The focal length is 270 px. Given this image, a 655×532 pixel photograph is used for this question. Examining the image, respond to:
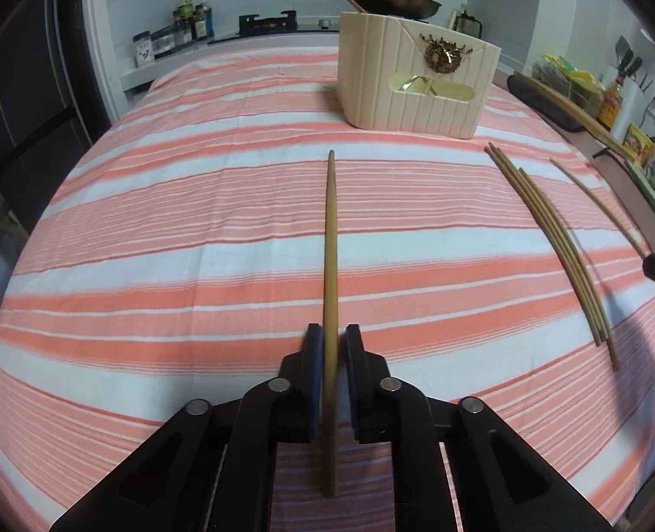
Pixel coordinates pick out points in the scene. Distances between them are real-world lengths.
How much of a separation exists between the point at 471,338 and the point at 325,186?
0.461ft

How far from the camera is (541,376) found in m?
0.107

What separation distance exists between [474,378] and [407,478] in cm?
8.9

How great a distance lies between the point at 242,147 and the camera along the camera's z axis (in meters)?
0.222

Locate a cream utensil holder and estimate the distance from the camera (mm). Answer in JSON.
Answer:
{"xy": [414, 88], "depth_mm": 205}

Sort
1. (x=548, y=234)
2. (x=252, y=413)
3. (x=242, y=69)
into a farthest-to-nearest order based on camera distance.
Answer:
(x=242, y=69), (x=548, y=234), (x=252, y=413)

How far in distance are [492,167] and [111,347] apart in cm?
34.6

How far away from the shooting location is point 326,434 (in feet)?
0.320

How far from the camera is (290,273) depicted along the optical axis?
14.6 cm

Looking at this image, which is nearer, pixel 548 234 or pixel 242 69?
pixel 548 234

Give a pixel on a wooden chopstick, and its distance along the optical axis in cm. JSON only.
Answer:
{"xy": [330, 248], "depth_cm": 15.6}

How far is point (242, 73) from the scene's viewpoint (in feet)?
1.275

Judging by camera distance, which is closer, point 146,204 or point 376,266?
point 376,266

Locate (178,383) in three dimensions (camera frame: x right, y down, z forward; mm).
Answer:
(-73, 58, 107)

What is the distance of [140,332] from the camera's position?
0.396ft

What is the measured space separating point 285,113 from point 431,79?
0.533 feet

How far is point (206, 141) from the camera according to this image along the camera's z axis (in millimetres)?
231

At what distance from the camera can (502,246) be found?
0.529 ft

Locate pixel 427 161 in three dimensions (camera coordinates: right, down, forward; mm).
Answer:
(91, -95, 216)
